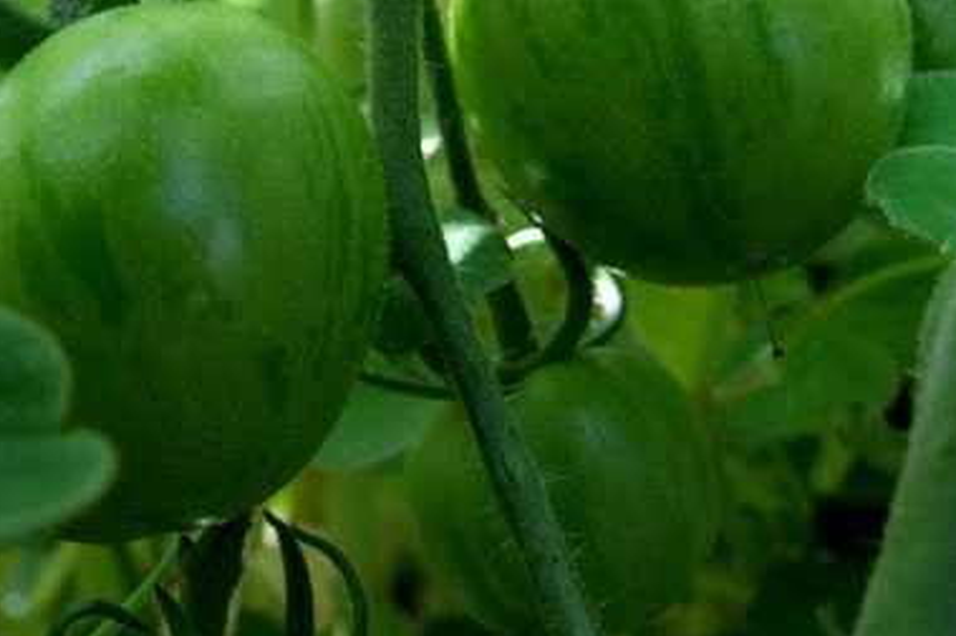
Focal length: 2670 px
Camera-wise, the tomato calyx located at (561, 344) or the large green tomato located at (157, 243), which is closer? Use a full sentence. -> Measured from the camera, the closer of the tomato calyx located at (561, 344) and the large green tomato located at (157, 243) is the large green tomato.
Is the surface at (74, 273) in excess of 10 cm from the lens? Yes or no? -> Yes
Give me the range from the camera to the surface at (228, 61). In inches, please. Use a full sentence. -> The camera sees the surface at (228, 61) at a depth of 8.3 in.
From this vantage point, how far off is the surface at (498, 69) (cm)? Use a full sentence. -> The distance from the camera to the surface at (498, 69) is 24.3 cm.
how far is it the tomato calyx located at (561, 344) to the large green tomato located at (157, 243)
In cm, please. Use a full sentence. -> From the tomato calyx located at (561, 344) to the large green tomato located at (157, 243) it is 7.8 cm.
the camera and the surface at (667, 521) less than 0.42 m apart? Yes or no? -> Yes
